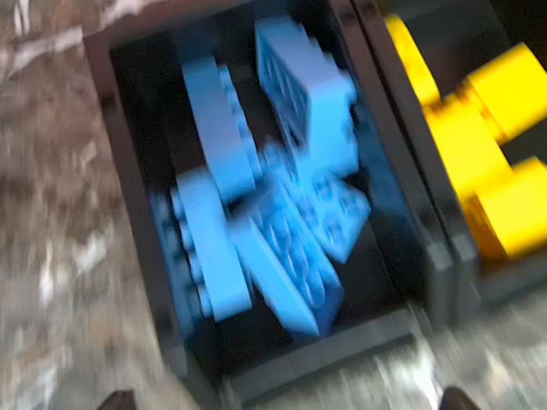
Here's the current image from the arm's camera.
(1) To correct an aim that landed on the blue brick at (195, 199) when the yellow lego at (515, 93) was the target, which way in the image should it move, right or left?
Solution: Right.
(2) In standard image coordinates, where y grows downward, which of the blue brick at (195, 199) or the yellow lego at (515, 93) has the larger y value?
Solution: The blue brick.
(3) To centre the yellow lego at (515, 93) in view, should the wrist camera pan right or left?
Solution: Right.
(4) Taking image rows numbered from the bottom, is the row of the yellow lego at (515, 93) minus the row of the blue brick at (195, 199) negative or positive?
Solution: Positive.
